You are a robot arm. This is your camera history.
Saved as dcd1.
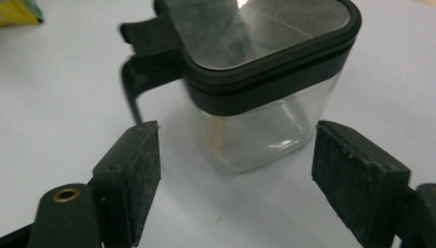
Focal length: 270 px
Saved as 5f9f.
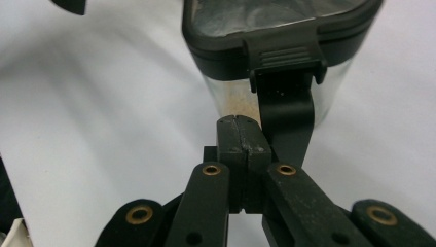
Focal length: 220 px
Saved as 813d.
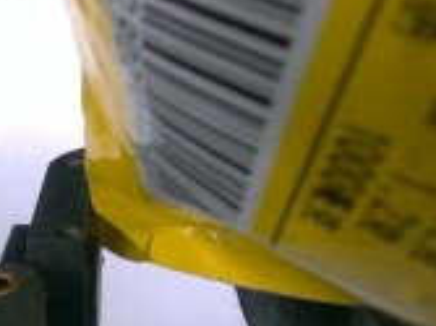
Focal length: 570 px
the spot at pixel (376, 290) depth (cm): 6
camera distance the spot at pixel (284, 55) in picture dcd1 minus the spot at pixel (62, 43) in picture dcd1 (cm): -16
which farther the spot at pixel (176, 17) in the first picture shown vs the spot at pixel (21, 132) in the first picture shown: spot at pixel (21, 132) in the first picture shown
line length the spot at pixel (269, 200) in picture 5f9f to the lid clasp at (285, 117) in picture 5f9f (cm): 3
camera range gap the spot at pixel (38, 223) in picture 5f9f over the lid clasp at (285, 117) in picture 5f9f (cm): 9
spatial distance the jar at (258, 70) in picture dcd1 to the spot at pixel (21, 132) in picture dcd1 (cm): 19
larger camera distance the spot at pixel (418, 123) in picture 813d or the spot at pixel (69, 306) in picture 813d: spot at pixel (69, 306) in picture 813d
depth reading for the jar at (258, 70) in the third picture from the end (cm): 9
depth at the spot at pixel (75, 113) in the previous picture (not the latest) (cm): 21
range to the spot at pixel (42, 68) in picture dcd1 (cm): 24
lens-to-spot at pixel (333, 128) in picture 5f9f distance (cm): 15
